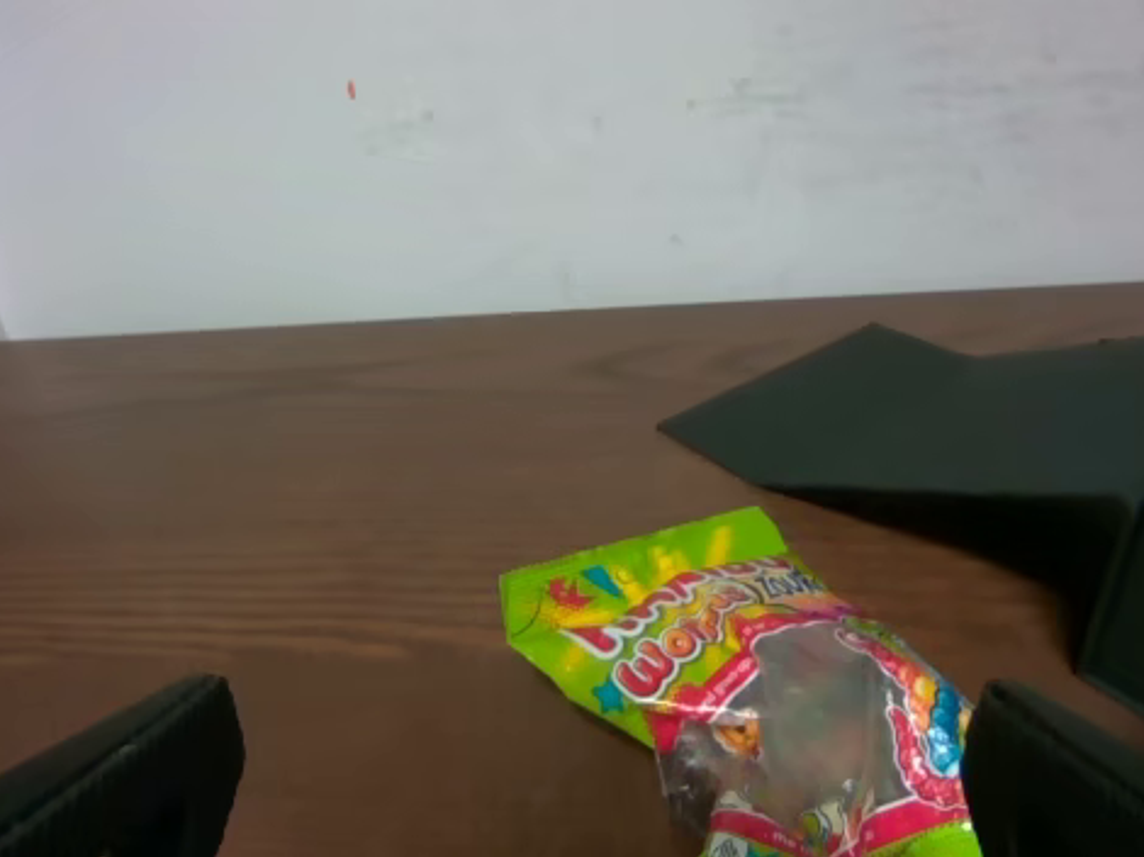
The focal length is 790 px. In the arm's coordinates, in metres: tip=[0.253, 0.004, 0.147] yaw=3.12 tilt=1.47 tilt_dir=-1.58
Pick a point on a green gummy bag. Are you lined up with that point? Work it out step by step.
Green gummy bag: at (787, 695)
Going straight down, the gripper lands: below the picture
Error right in the picture ≈ 0.052 m
Error up in the picture ≈ 0.102 m
Picture right, in the arm's axes = (cos(yaw), sin(yaw)) = (cos(3.12), sin(3.12)) = (-1.000, 0.022)
Picture up, in the arm's axes = (-sin(yaw), cos(yaw)) = (-0.022, -1.000)
Move = error right × picture right + error up × picture up = 0.052 × (-1.000, 0.022) + 0.102 × (-0.022, -1.000) = (-0.054, -0.101) m
Target = tip + move = (0.253, 0.004) + (-0.054, -0.101) = (0.199, -0.097) m
Distance to move = √((-0.054)² + (-0.101)²) = 0.115 m
Lined up (within 0.02 m)? 0.115 ≥ 0.02, so no
